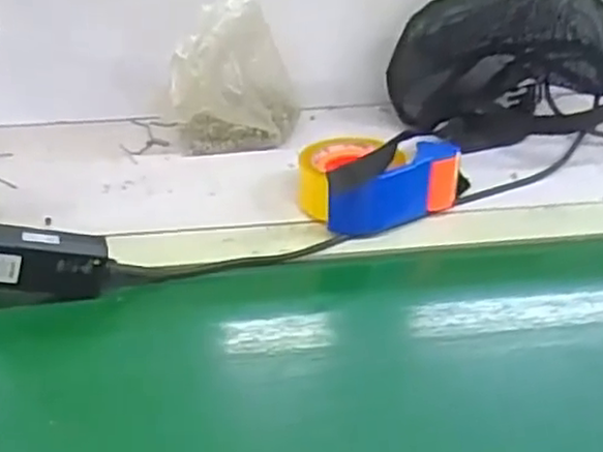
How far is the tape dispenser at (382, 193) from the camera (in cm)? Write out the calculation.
Endpoints: (299, 193), (466, 187)
Actual size ≈ 17.0 cm
Apparent size = √((466 - 299)² + (193 - 187)²) = 167 px
Focal length ≈ 730 px
Distance = focal length · actual size / apparent size = 730 · 17.0 / 167 = 74.3 cm
